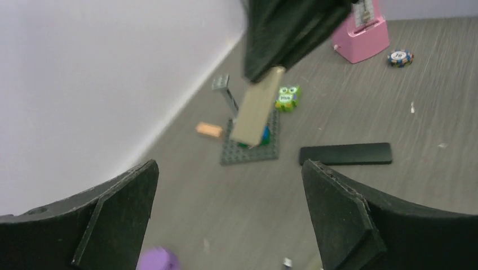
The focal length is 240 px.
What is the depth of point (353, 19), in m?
0.516
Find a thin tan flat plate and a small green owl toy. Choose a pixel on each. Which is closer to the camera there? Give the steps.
Thin tan flat plate: at (256, 107), depth ≈ 16.5 cm
Small green owl toy: at (287, 97), depth ≈ 55.4 cm
Depths: 16.5 < 55.4
Closer: thin tan flat plate
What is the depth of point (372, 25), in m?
0.520
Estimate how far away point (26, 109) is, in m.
0.484
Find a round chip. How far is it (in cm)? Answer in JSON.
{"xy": [399, 56], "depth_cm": 50.3}
